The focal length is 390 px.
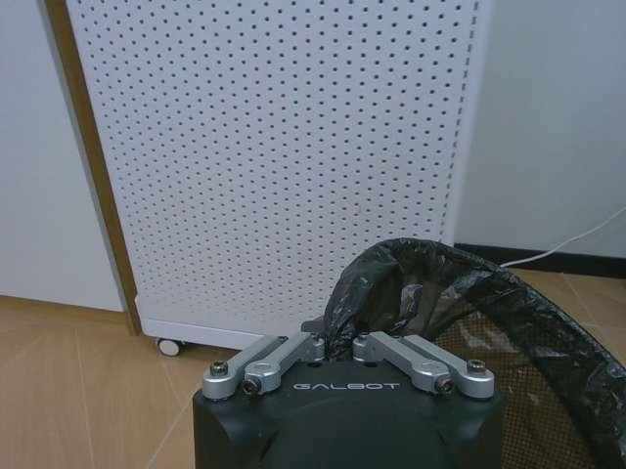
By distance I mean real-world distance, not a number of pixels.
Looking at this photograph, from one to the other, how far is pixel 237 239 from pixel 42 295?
0.523m

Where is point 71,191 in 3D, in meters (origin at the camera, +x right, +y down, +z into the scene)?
(-0.433, -0.086, 0.687)

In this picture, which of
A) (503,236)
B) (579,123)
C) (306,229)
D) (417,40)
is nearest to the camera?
(417,40)

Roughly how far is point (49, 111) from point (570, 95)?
42.15 inches

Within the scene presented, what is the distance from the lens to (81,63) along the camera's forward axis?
0.611 metres

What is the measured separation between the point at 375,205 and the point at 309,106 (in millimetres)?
162

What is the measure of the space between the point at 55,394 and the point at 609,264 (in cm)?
133.1

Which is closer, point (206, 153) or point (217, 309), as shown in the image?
point (206, 153)

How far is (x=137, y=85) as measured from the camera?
1.790 ft

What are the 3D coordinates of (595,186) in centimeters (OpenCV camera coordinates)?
(70.5, -13.6, 96.4)

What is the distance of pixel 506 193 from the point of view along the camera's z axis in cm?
102.0

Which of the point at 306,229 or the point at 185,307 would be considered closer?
the point at 306,229

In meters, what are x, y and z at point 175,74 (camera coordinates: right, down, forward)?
(-0.190, -0.227, 0.528)

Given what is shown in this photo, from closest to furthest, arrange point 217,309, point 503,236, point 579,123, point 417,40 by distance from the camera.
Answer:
point 417,40 → point 217,309 → point 579,123 → point 503,236

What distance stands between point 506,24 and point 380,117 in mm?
600

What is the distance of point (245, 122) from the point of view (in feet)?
1.760

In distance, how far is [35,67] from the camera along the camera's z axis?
1.952ft

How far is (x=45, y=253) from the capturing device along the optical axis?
76.9cm

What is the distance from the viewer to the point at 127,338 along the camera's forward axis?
0.840 meters

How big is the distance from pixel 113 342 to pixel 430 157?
29.26 inches

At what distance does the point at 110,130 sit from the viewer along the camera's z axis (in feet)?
1.925

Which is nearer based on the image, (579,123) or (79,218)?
(79,218)

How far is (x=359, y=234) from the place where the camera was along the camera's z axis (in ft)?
1.883
